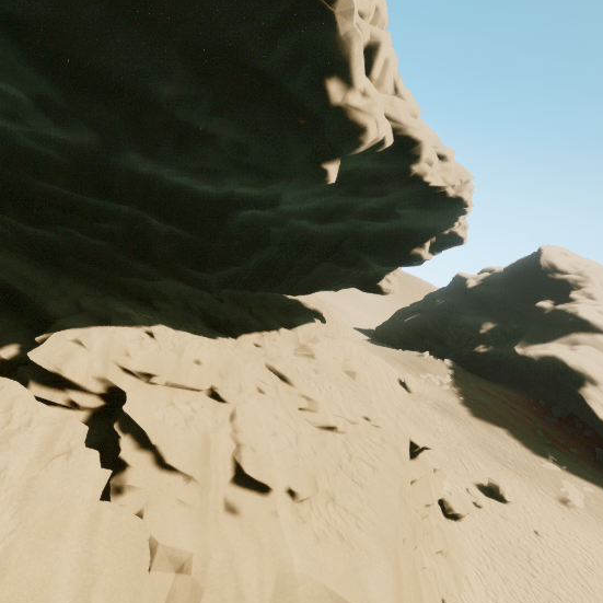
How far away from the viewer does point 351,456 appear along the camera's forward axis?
9.37m

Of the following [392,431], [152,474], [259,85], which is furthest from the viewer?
[392,431]

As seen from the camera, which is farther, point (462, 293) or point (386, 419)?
point (462, 293)

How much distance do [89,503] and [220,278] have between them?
436 inches

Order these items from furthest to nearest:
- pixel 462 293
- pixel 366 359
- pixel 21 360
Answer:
pixel 462 293 > pixel 366 359 > pixel 21 360

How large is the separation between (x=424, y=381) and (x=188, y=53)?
37.6 meters

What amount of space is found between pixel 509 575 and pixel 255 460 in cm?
1500

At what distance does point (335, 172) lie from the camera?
7821 mm

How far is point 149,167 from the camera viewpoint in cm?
813

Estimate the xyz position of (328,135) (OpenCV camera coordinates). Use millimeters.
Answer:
(549, -3355, 6993)

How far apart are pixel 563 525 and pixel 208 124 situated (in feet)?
88.5

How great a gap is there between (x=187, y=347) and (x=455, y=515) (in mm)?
15476

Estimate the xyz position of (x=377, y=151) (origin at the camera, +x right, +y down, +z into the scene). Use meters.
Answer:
(1.88, -3.74, 8.66)

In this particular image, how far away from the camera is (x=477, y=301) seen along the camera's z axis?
51996mm

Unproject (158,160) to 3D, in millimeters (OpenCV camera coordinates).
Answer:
(-3097, -3051, 7462)

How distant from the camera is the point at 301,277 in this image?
17511 millimetres

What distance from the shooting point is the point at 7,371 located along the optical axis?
7.96m

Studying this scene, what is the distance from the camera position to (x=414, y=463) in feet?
42.2

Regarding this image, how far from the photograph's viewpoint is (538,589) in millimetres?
14961

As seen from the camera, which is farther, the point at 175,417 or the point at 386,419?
the point at 386,419

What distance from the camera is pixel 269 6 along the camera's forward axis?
4662mm

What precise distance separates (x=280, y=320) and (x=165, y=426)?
34.9 ft

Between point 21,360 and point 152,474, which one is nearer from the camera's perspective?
point 152,474
